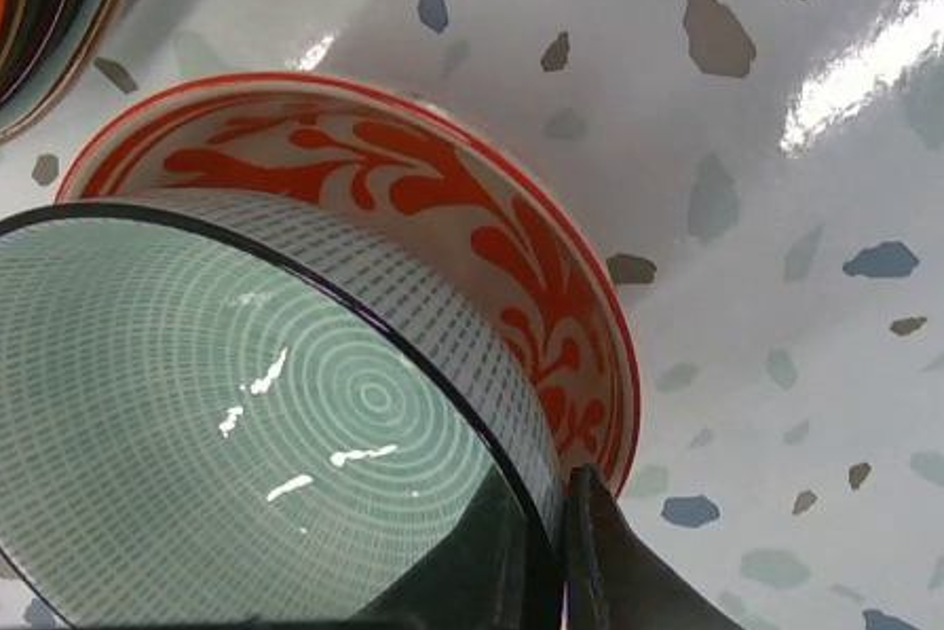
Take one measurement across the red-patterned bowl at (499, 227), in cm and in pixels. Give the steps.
Real size ~ 10.4 cm
Edge pixels: (145, 101), (636, 361)
Size in the image = sqrt((636 - 145)**2 + (361 - 101)**2) = 556 px
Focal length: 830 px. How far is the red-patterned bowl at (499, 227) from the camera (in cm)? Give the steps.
Distance = focal length * real size / size in the image = 830 * 10.4 / 556 = 15.5 cm
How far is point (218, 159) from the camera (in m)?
0.150
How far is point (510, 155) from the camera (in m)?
0.179
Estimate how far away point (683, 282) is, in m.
0.198
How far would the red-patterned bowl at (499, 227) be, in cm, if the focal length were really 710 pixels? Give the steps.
Distance = focal length * real size / size in the image = 710 * 10.4 / 556 = 13.3 cm
